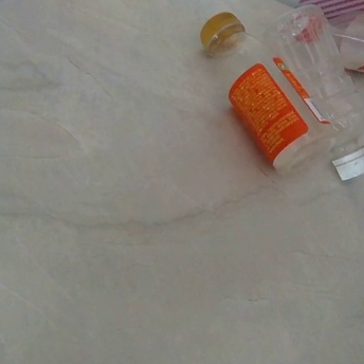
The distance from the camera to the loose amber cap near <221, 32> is 15.0 in.
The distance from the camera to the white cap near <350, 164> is 15.0 in.
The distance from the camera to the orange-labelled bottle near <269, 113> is 13.3 in.
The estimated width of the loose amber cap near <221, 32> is 1.6 in.
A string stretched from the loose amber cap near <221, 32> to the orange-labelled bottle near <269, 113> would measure 3.9 in.
